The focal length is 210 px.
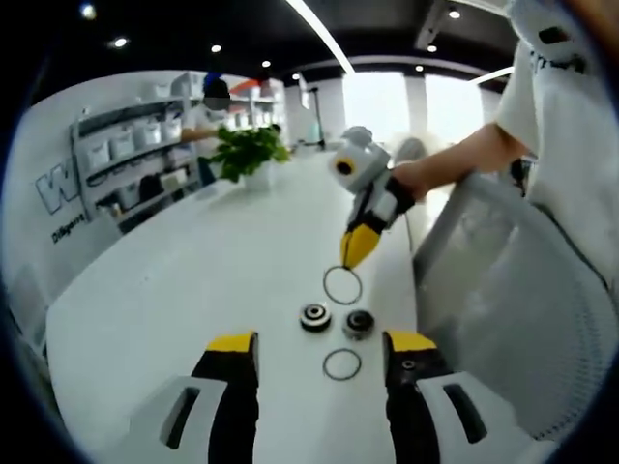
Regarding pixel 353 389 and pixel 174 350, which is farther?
pixel 174 350

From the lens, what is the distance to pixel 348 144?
9.82 inches

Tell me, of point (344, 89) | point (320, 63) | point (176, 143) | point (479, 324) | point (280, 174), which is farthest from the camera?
point (344, 89)

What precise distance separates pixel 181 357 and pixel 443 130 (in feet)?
18.52

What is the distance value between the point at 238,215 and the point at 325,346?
556mm

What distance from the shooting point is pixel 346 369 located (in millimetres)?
202

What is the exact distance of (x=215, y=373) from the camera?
0.06m

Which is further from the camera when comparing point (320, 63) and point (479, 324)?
point (320, 63)

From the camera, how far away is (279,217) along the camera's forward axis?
596 millimetres

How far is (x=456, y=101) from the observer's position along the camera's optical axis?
3313mm

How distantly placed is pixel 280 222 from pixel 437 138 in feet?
16.99

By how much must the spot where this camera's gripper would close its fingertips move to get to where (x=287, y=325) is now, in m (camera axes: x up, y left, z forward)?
(-0.067, 0.043, 0.155)

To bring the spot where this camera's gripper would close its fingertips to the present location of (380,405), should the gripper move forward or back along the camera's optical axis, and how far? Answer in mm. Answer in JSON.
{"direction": "forward", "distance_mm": 39}

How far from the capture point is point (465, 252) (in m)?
0.25

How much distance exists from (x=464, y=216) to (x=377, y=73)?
17.722ft

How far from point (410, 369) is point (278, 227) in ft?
1.65

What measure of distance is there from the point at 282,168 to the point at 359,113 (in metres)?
4.16

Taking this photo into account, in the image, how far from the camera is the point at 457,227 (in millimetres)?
276

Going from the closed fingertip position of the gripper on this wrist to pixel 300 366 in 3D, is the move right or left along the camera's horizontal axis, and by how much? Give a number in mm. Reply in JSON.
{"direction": "left", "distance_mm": 22}

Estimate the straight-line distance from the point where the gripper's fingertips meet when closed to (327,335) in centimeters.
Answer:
15.2

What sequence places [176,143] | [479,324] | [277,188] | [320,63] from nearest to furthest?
1. [479,324]
2. [277,188]
3. [176,143]
4. [320,63]

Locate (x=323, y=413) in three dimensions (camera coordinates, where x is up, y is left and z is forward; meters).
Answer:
(-0.185, -0.008, 0.156)

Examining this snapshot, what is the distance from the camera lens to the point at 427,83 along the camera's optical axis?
3402 millimetres

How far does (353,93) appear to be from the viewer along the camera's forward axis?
412.3 centimetres

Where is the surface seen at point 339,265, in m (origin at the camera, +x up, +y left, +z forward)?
(-0.053, -0.045, 0.376)

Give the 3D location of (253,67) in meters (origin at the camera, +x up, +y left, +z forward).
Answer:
(3.537, 1.291, 3.048)

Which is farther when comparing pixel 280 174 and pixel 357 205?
pixel 280 174
